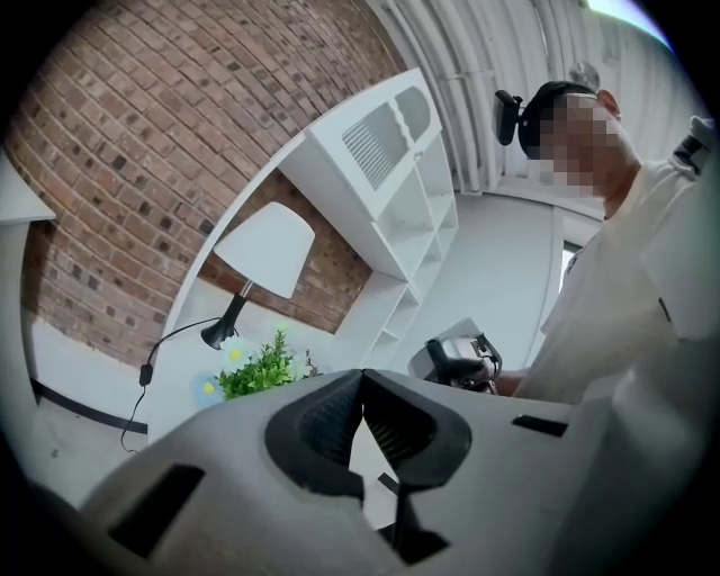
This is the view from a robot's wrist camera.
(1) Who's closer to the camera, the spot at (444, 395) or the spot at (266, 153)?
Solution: The spot at (444, 395).
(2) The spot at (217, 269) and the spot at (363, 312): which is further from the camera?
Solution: The spot at (363, 312).
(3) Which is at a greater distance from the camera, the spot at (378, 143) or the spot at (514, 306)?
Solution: The spot at (514, 306).
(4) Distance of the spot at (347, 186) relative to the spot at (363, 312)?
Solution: 23.9 in.
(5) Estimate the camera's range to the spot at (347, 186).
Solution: 15.6 in.
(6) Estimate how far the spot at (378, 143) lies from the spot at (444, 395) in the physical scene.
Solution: 22.5 in.
